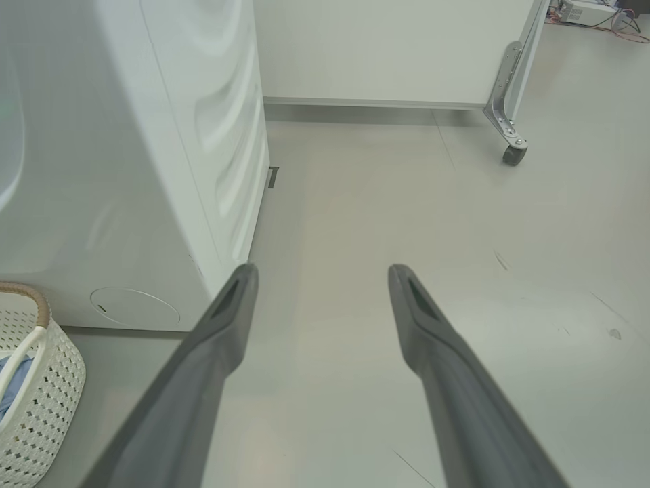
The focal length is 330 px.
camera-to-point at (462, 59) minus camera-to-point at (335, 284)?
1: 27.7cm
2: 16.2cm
1
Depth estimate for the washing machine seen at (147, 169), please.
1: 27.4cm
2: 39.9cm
1
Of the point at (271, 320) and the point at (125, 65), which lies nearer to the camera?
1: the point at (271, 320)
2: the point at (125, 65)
2
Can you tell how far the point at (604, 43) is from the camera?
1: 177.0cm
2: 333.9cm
1
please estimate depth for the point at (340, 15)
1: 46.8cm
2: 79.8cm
2
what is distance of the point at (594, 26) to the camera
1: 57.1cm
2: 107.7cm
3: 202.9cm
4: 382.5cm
3
